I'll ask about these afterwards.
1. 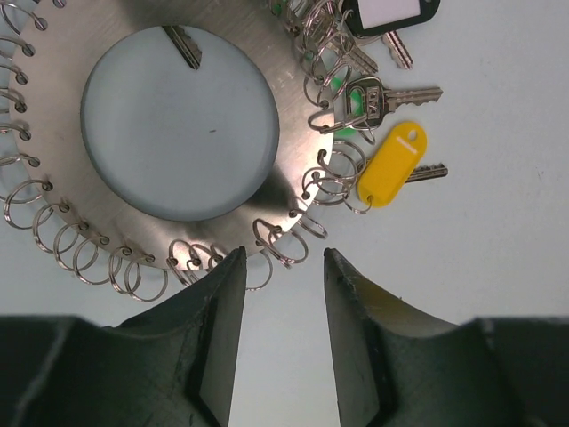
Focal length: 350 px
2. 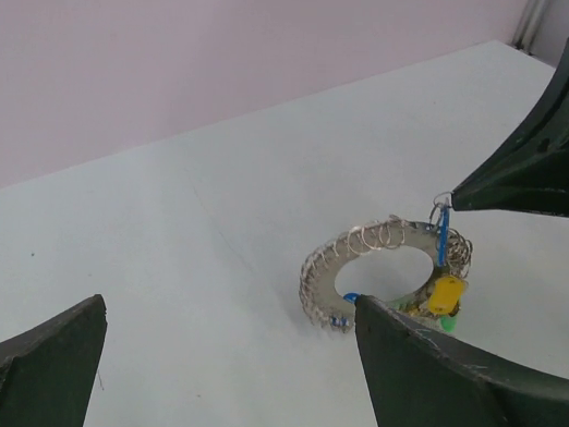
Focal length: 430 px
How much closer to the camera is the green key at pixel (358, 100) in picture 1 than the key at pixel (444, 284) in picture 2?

0.180m

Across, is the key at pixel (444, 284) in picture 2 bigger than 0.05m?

no

